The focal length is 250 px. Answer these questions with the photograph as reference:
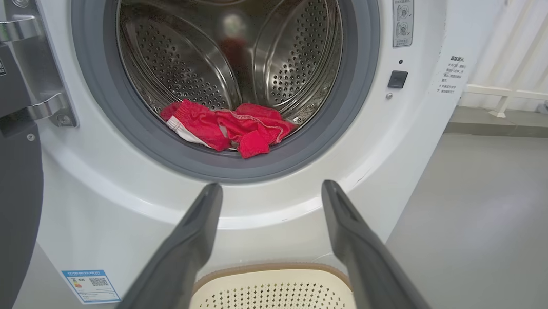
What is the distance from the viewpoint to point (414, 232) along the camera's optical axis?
76.0cm

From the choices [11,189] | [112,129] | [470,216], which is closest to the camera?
[11,189]

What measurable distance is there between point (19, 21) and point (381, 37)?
0.360 m

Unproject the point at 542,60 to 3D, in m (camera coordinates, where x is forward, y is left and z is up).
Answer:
(1.344, -1.533, 0.539)

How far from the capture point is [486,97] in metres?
1.447

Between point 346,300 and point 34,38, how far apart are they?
577mm

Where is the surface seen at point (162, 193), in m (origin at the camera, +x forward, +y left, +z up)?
(0.375, 0.166, -0.059)

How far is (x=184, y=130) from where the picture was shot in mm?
367

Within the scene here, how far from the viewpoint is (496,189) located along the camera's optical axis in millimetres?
1052

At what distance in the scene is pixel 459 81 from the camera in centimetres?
32.0

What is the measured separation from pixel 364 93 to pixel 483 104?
1.639 m

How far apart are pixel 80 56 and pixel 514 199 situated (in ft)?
4.795

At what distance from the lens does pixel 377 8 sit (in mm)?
273

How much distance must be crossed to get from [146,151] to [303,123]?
23.3 cm

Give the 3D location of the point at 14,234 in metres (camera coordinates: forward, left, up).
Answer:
(0.216, 0.233, -0.071)

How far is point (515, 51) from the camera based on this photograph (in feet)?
4.260

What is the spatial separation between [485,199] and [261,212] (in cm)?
105.5

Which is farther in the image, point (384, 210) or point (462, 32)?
point (384, 210)

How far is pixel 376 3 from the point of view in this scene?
27.0 centimetres

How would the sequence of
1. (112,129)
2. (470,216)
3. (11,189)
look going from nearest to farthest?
(11,189)
(112,129)
(470,216)

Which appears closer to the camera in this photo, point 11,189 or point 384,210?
point 11,189

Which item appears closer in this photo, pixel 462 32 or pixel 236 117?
pixel 462 32

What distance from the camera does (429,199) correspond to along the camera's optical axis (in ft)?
3.005
